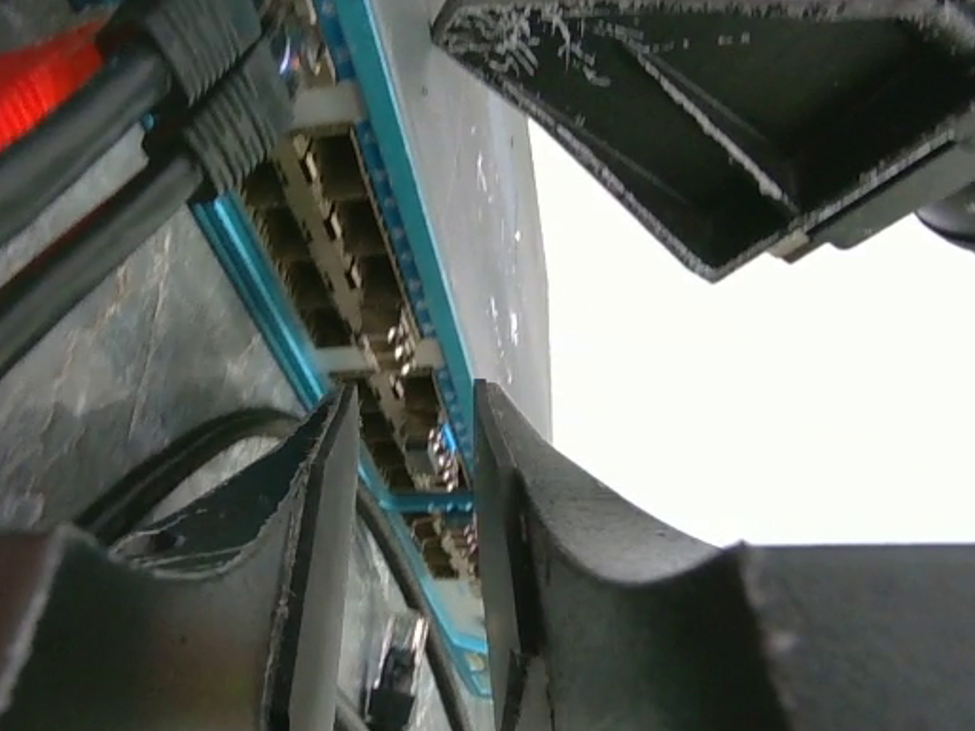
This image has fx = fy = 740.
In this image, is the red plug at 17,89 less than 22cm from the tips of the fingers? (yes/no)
yes
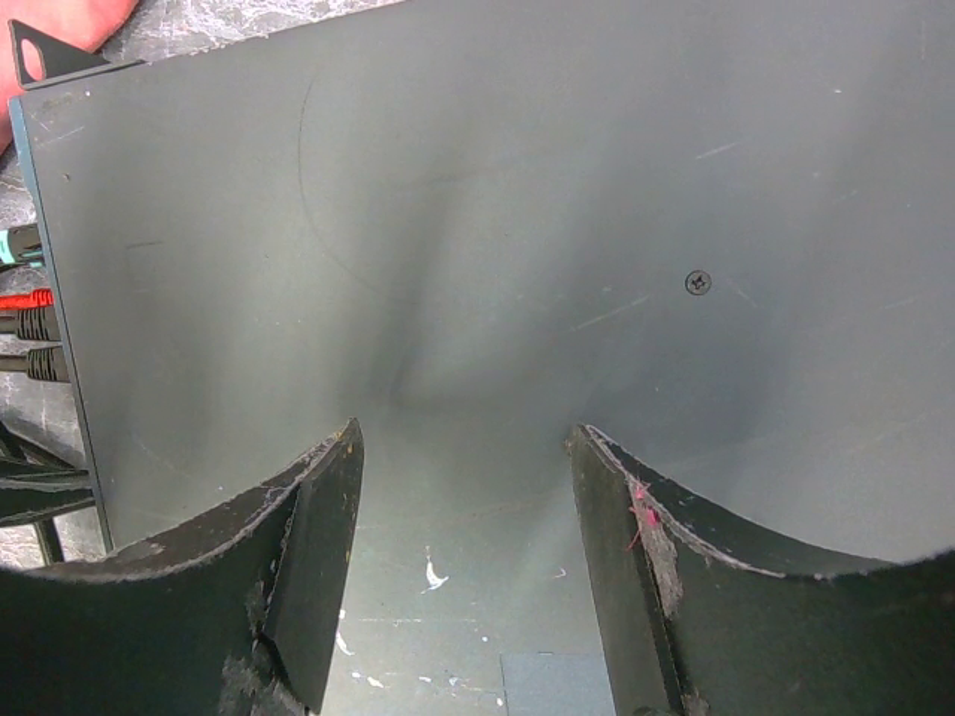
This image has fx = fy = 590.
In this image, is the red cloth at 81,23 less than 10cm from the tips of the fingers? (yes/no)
no
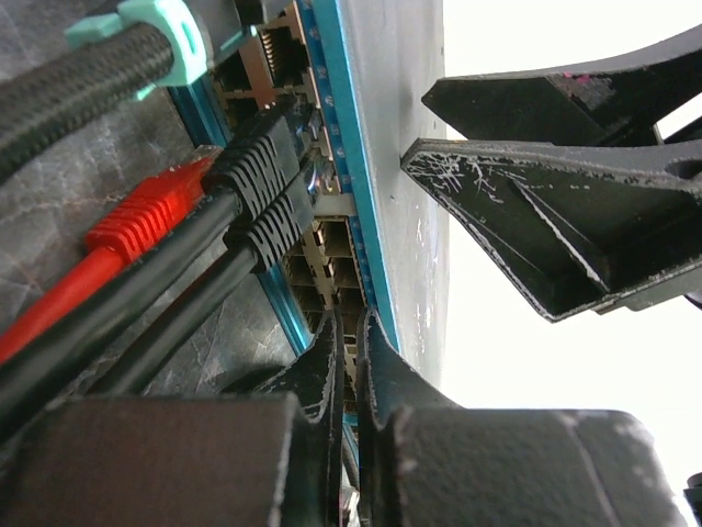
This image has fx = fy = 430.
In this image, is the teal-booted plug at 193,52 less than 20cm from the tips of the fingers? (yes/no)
yes
